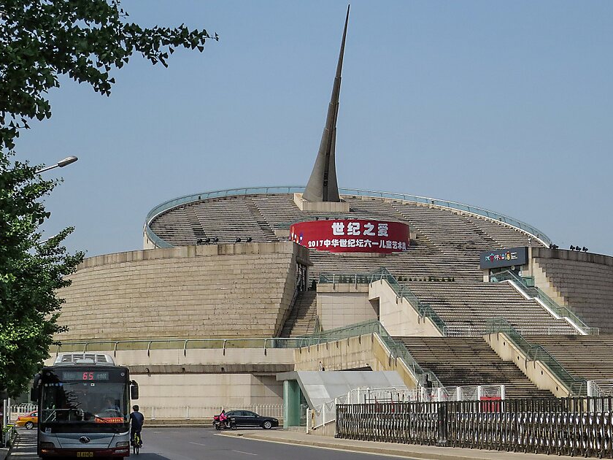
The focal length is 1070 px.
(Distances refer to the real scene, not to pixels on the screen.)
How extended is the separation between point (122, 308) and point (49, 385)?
120 ft

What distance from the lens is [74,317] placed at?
63.8 metres

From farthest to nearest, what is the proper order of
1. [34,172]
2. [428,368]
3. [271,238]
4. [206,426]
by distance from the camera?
1. [271,238]
2. [206,426]
3. [428,368]
4. [34,172]

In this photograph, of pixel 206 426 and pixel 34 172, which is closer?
pixel 34 172

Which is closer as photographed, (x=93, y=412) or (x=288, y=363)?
(x=93, y=412)

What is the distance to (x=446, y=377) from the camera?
41247 millimetres

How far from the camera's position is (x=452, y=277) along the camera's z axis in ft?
207

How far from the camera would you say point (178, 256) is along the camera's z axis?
203 feet

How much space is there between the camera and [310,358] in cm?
5304

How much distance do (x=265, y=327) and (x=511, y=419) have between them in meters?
30.3

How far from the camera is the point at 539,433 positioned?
88.0 ft

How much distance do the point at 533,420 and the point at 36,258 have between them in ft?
43.8

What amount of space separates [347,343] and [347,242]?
1908cm

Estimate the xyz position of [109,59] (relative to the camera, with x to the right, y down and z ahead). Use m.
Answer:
(-2.09, -1.81, 11.43)

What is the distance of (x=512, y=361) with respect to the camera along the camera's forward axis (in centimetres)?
4443

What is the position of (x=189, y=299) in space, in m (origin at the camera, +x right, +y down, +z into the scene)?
(-6.47, 3.86, 59.42)

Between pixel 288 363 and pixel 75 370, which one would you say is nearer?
pixel 75 370

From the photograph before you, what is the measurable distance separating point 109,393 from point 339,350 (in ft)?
81.2

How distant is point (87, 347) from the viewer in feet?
193

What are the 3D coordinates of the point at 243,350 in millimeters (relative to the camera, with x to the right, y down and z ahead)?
(-3256, 6242, 55371)

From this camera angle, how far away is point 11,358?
26.9m

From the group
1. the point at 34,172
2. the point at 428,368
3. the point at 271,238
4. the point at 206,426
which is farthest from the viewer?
the point at 271,238

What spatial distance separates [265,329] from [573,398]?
32837 millimetres
